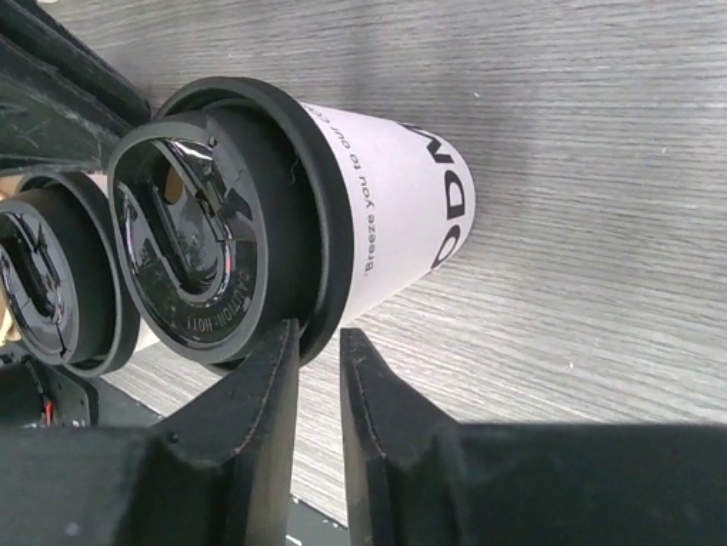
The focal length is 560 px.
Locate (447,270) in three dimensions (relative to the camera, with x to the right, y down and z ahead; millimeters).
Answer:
(36, -1, 245)

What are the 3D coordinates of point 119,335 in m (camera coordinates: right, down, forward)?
(-0.093, 0.024, 0.207)

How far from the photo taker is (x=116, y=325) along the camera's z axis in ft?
0.684

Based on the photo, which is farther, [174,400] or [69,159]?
[174,400]

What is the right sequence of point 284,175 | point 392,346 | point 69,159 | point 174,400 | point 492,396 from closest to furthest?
point 284,175, point 69,159, point 492,396, point 392,346, point 174,400

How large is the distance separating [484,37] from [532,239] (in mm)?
79

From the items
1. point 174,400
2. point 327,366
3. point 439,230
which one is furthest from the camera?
point 174,400

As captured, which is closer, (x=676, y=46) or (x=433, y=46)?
(x=676, y=46)

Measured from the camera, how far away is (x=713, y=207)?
0.185 metres

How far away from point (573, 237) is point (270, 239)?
0.128 meters

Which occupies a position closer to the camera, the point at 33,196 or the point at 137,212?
the point at 137,212

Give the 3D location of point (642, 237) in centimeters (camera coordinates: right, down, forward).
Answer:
(9.6, -1.2, 19.8)

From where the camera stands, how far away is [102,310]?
0.202m

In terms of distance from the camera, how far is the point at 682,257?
0.633 ft

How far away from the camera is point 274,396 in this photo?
9.3 centimetres

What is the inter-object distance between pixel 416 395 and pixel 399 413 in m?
0.010

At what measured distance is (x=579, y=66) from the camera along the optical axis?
199 mm

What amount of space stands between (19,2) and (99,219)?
78 mm

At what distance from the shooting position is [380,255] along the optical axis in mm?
158

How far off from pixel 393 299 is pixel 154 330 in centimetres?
12.8

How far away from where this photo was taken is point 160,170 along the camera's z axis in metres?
0.151

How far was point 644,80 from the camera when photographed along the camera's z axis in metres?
0.189

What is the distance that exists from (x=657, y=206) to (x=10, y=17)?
0.667 ft
